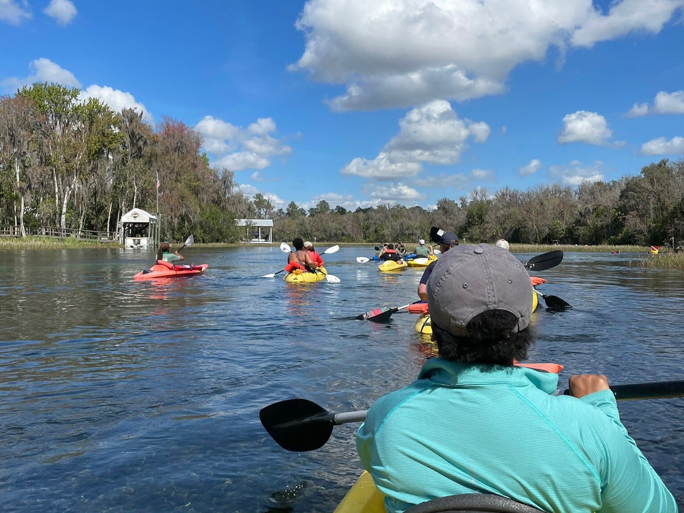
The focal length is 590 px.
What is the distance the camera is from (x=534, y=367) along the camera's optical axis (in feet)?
11.0

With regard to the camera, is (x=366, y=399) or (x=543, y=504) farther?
(x=366, y=399)

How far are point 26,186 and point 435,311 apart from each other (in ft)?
174

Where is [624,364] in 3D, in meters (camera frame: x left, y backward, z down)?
(-3.34, -6.97, 1.28)

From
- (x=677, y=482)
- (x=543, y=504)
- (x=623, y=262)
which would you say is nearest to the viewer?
(x=543, y=504)

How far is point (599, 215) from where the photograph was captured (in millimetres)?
70235

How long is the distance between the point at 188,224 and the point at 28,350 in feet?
180

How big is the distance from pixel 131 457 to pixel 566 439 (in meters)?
3.39

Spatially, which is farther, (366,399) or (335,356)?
(335,356)

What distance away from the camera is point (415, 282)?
19.6 m

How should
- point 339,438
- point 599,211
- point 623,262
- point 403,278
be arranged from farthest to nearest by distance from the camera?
point 599,211
point 623,262
point 403,278
point 339,438

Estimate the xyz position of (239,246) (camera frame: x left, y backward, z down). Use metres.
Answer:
(11.62, -67.01, -1.11)

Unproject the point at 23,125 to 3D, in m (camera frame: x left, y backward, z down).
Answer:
(24.70, -45.70, -10.16)

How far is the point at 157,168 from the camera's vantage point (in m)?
56.8

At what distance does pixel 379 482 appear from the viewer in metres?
1.72

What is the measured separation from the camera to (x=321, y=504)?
3.44 metres

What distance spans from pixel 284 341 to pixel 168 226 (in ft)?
175

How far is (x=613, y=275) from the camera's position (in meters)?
22.8

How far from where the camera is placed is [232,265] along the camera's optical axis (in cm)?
2867

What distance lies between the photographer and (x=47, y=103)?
48.1 meters

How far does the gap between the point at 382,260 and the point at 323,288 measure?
16.4 m

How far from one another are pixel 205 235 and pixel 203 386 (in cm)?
6056

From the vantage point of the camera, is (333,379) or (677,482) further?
(333,379)
